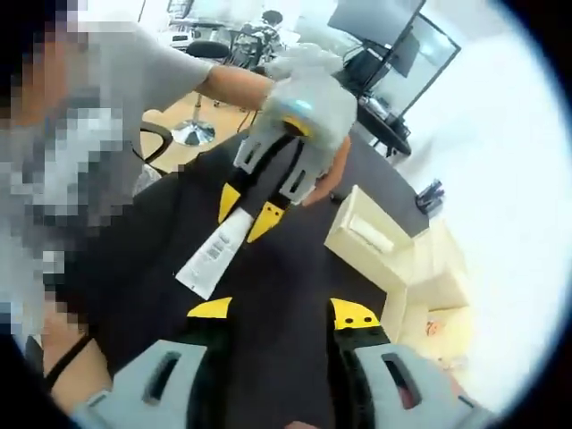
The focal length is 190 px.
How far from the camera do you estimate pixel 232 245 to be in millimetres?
209

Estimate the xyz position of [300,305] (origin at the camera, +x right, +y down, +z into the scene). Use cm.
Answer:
(2.4, 12.8, 24.5)

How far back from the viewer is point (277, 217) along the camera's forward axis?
0.655 feet

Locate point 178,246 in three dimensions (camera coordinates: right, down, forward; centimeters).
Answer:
(-13.4, 4.1, 21.3)

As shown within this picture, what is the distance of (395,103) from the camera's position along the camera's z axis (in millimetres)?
1823

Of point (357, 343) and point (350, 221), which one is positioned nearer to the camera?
point (357, 343)

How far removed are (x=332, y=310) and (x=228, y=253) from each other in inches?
5.64

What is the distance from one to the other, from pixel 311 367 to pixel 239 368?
10.0cm

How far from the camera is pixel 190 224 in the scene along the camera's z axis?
23.5cm

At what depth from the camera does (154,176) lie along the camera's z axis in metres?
0.46

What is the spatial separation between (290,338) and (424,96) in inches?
99.56

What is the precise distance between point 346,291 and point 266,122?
277mm

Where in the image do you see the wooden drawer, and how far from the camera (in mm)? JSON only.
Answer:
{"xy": [371, 238], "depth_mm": 360}

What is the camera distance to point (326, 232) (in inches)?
13.18

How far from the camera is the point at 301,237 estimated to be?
30.6cm

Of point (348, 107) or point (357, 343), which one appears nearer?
point (357, 343)

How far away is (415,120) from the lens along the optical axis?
4.523 ft

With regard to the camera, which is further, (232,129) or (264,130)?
(232,129)
